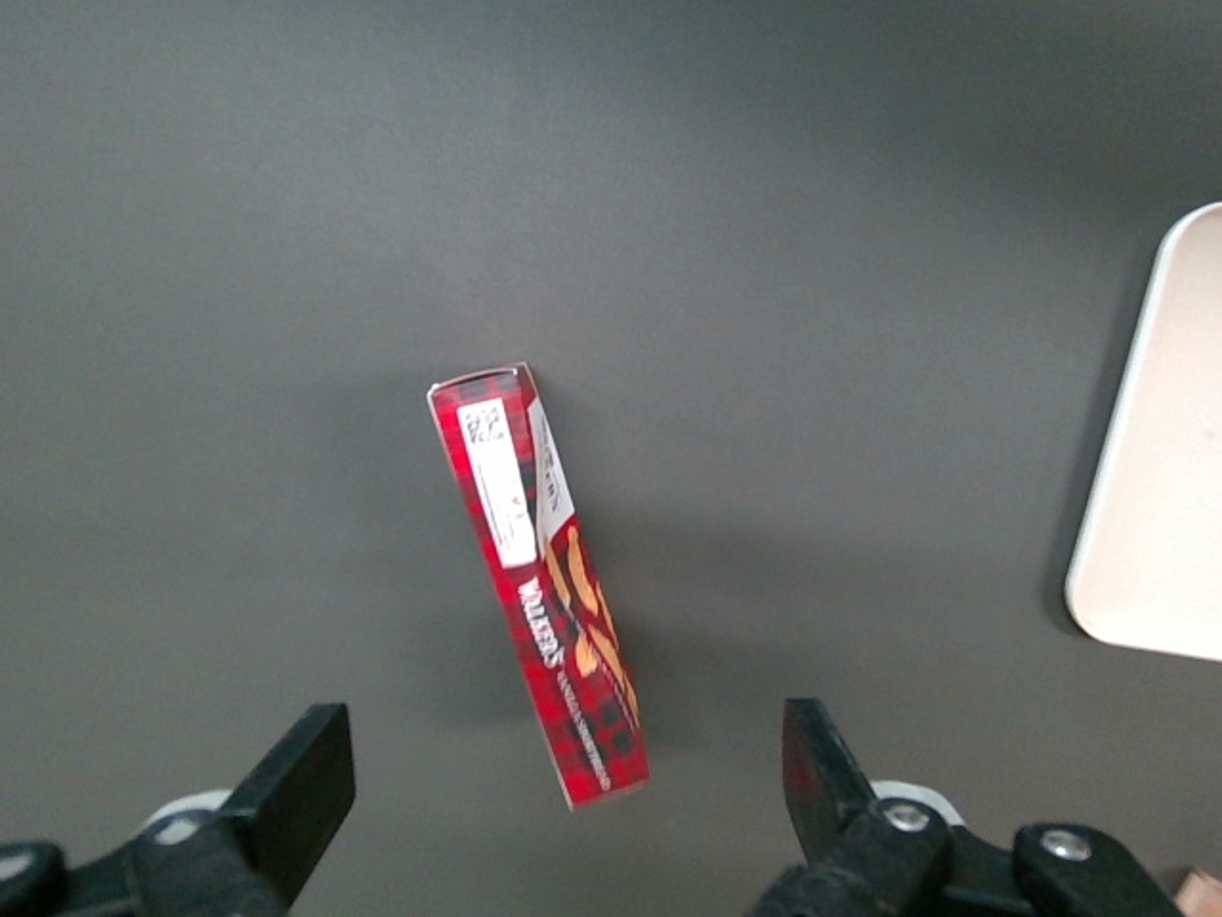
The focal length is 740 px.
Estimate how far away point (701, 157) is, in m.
0.405
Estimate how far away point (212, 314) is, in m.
0.406
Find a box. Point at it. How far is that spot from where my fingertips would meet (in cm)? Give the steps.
Where the fingertips would meet: at (561, 705), depth ≈ 16.3 cm
Box: at (489, 415), depth ≈ 32.7 cm
Forward = object depth - fingertip depth = 32.7 - 16.3 = 16.4 cm
Right of the fingertips ≈ -4.4 cm
Down from the fingertips ≈ -7.6 cm
Distance = √(forward² + right² + down²) = √(16.4² + (-4.4)² + (-7.6)²) = 18.6 cm
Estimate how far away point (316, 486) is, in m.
0.425
